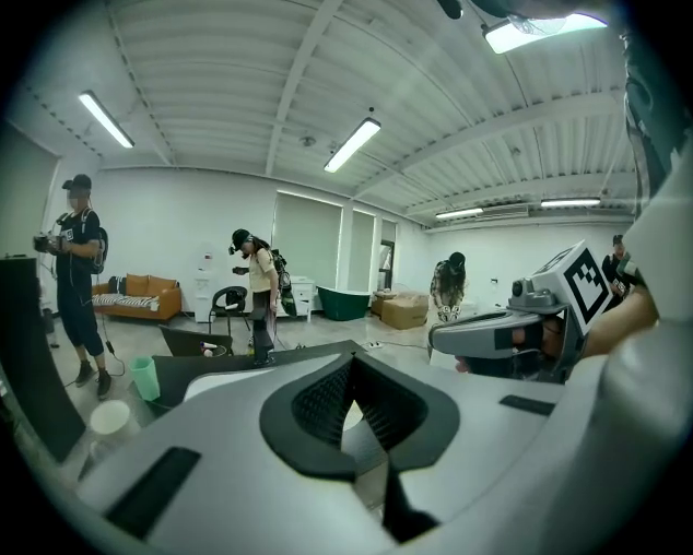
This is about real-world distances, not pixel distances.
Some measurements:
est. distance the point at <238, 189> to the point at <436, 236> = 18.6 feet
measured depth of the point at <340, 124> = 5.4 feet
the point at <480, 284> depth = 12.7 feet
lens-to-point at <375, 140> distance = 6.3 feet
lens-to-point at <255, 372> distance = 1.5 feet
